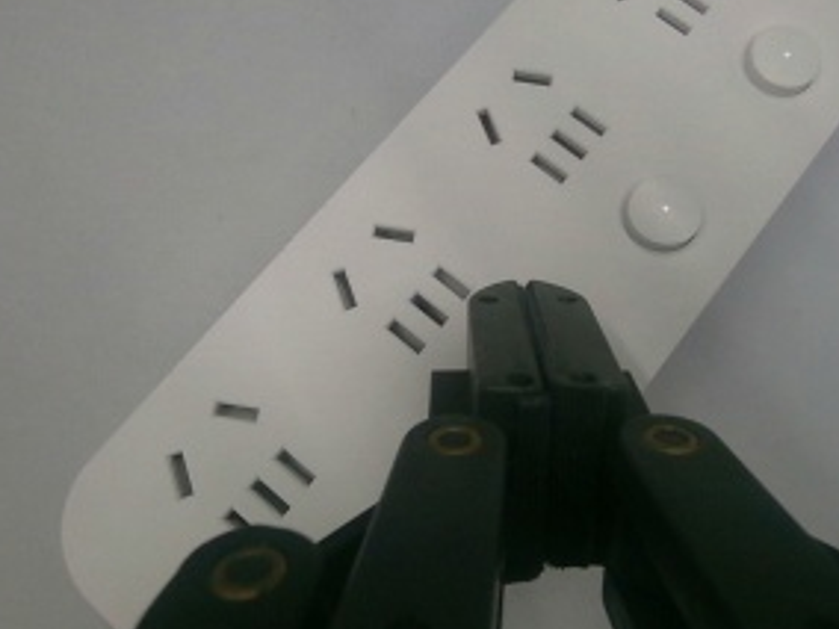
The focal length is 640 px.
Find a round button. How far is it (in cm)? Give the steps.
Pixel: (666, 214)
Endpoints: (624, 214), (701, 214)
Size in pixels = 701 − 624 = 77 px
Physical size ≈ 1.4 cm
Depth = focal length × physical size ÷ size in pixels = 640 × 1.4 ÷ 77 = 11.6 cm
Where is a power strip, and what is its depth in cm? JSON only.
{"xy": [314, 370], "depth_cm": 11.5}
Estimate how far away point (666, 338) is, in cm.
11.7
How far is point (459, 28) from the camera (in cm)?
16.7
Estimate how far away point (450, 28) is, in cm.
16.7
